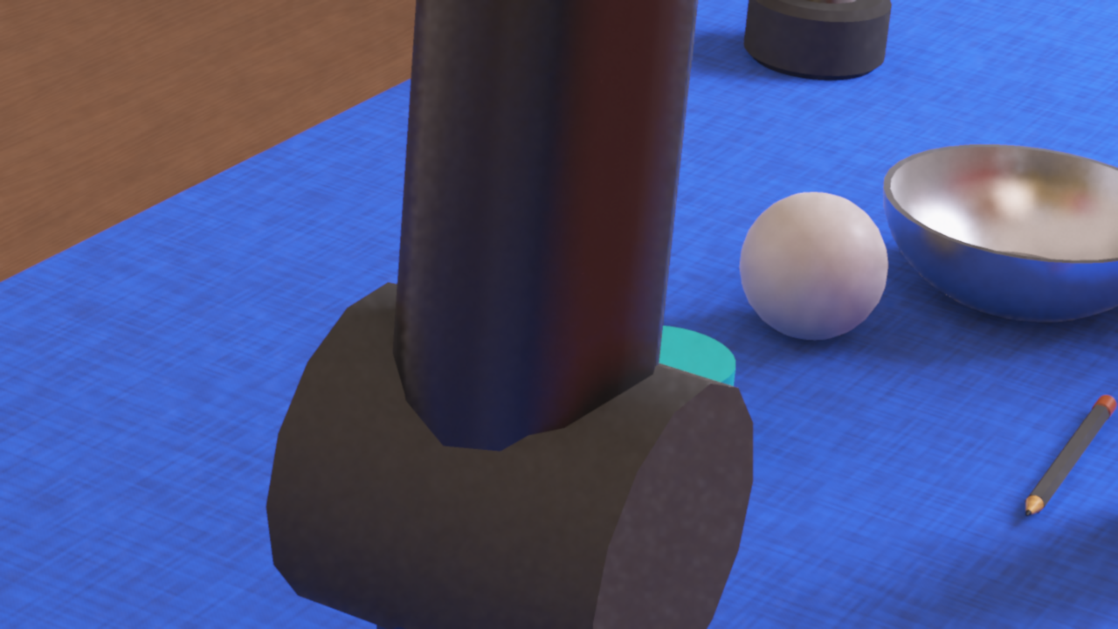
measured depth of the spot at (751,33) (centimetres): 141.3
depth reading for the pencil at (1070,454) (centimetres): 105.4
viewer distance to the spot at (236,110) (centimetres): 306.5
